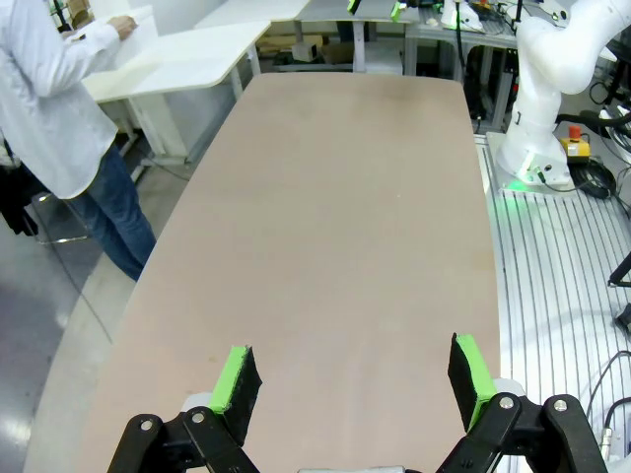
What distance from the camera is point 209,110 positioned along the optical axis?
2431 millimetres

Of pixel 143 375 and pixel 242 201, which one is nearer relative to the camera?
pixel 143 375

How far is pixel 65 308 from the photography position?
1648 mm

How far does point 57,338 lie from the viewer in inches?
60.60

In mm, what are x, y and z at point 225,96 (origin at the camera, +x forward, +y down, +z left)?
(2580, -1143, 707)

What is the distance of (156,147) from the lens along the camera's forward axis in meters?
2.311

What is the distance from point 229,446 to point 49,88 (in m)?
0.923

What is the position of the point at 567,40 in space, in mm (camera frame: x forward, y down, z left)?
(497, -396, -494)

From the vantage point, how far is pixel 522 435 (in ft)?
0.262

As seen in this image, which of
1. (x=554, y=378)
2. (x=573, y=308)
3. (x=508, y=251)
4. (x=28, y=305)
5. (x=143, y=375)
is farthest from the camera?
(x=28, y=305)

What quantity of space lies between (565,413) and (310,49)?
2.962 metres

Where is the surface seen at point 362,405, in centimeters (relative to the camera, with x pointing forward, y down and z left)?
(43.3, 21.3, -6.1)

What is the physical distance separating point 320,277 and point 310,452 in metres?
0.264

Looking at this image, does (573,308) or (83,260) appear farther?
(83,260)

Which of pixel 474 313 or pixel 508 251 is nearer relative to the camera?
pixel 474 313

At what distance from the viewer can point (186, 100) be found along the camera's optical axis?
2.142 m

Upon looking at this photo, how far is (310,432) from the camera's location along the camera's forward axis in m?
0.418

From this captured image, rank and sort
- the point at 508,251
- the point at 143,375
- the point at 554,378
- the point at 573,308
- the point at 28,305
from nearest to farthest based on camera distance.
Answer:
the point at 143,375, the point at 554,378, the point at 573,308, the point at 508,251, the point at 28,305

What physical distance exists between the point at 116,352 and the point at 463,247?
1.971 ft

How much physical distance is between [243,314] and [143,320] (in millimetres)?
176

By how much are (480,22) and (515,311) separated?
5.746 ft

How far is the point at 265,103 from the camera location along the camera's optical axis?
0.886 metres

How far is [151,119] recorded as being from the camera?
2.080m
